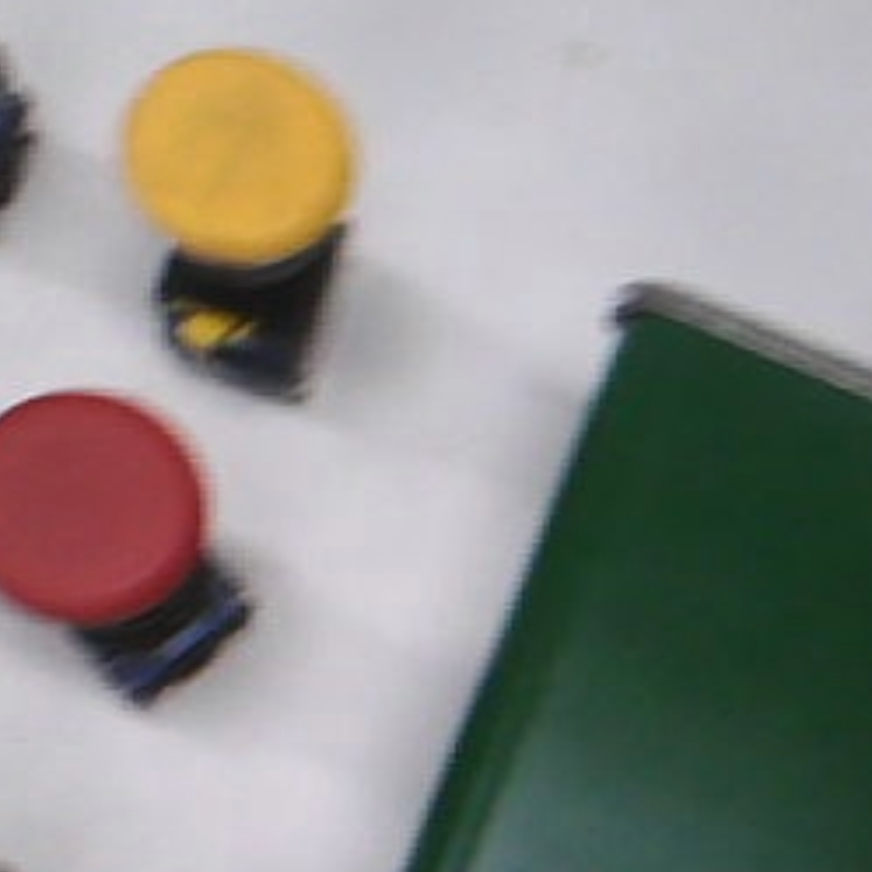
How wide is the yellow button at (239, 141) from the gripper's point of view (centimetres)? 3.6 cm
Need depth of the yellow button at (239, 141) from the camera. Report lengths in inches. 10.9 in
